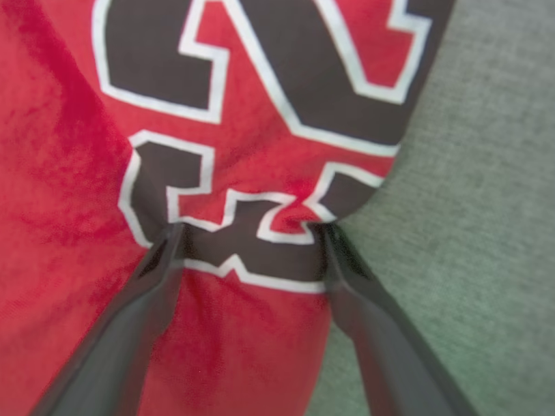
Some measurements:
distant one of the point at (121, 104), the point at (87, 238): the point at (87, 238)
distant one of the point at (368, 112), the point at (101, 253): the point at (101, 253)
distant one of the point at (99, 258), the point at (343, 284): the point at (99, 258)
